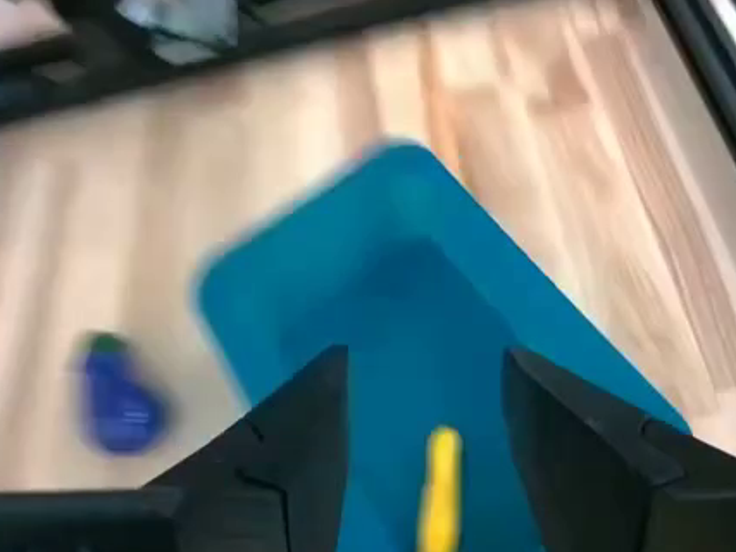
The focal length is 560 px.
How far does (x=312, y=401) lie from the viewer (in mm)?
81

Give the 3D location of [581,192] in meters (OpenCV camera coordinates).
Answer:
(0.117, -0.046, 0.304)

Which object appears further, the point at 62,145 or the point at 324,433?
the point at 62,145

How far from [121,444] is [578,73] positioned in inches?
12.95

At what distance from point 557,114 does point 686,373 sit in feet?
0.537

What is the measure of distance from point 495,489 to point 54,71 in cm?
42.1

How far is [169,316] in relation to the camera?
1.086ft

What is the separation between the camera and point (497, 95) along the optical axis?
1.134ft

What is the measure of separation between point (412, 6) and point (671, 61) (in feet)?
0.557

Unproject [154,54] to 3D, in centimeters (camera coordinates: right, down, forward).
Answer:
(-15.0, -15.6, 39.9)

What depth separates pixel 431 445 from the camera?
0.259m

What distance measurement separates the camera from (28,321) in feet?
1.158

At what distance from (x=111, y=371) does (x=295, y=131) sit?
0.184m

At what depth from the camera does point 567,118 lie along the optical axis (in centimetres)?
32.7

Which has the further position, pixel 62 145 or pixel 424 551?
pixel 62 145

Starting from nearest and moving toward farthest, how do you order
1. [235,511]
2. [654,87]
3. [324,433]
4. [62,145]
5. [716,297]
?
[235,511], [324,433], [716,297], [654,87], [62,145]

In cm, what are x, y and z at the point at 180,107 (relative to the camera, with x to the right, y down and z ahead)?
(-13.4, -12.0, 40.5)

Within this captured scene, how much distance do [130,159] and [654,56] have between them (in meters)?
0.347

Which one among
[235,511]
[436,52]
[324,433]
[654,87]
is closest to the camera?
[235,511]

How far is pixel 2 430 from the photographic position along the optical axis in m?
0.323

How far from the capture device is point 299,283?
29.9cm

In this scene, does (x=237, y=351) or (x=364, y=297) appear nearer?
(x=237, y=351)

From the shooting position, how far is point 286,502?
62 millimetres
